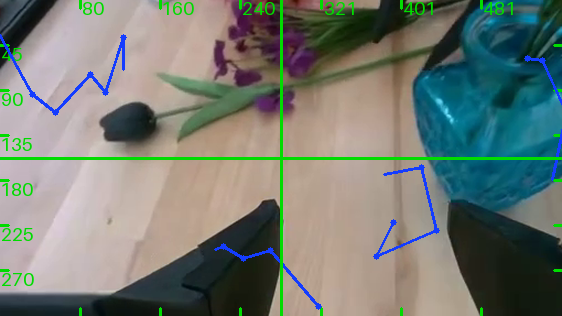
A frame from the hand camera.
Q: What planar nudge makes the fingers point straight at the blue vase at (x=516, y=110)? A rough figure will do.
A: right by 7 cm, up by 2 cm
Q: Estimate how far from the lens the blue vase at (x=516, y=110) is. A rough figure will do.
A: around 15 cm
